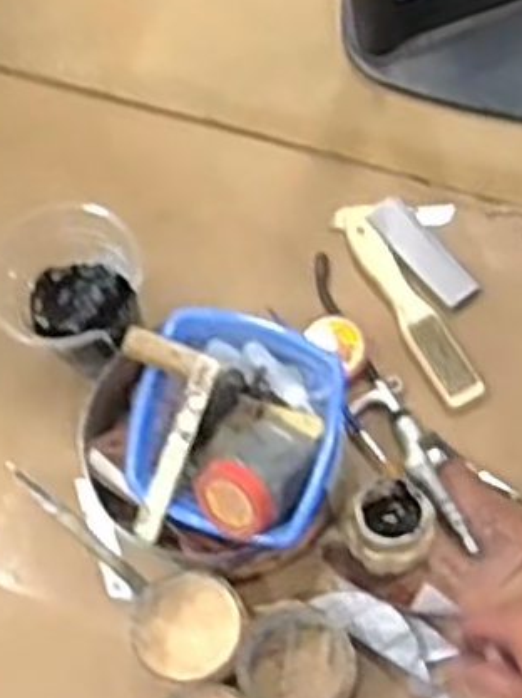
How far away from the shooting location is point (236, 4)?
41.77 inches

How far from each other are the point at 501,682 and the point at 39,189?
61.5 cm

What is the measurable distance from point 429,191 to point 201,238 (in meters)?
0.201

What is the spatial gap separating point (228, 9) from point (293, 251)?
0.864 feet

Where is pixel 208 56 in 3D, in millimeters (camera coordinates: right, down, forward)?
(-46, -266, 1040)

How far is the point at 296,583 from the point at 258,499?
0.119 metres

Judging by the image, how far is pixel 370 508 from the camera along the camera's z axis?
82.1cm

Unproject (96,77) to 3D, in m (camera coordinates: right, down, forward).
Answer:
(-0.147, -0.245, 1.047)

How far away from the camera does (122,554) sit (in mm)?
866

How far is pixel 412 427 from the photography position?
0.861m

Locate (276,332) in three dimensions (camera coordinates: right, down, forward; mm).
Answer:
(12, -11, 798)

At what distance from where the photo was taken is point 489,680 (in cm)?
61.3

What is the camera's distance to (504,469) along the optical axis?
0.844 m

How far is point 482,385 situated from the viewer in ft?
2.860

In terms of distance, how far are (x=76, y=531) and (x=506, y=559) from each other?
1.108ft

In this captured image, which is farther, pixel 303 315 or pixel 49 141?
pixel 49 141

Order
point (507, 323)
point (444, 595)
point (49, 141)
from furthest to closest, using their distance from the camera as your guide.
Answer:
1. point (49, 141)
2. point (507, 323)
3. point (444, 595)

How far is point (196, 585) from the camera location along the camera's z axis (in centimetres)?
83.1

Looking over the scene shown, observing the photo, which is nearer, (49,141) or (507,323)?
(507,323)

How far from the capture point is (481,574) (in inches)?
32.39

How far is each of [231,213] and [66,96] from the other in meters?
0.197

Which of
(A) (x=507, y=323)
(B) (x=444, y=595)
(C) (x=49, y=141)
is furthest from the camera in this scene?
(C) (x=49, y=141)
